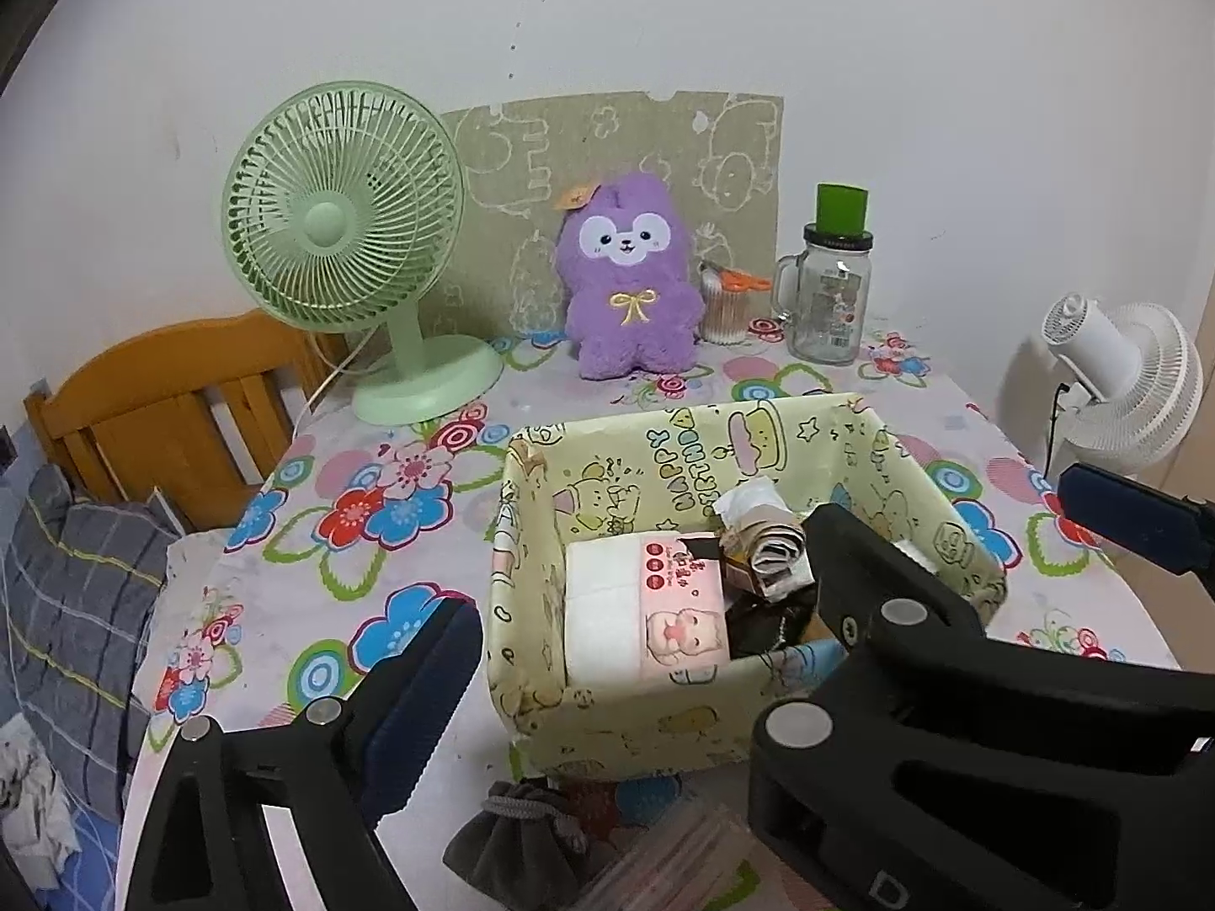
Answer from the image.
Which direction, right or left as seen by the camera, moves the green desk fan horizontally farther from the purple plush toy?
left
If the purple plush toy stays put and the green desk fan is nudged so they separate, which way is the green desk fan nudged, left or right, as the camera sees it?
left
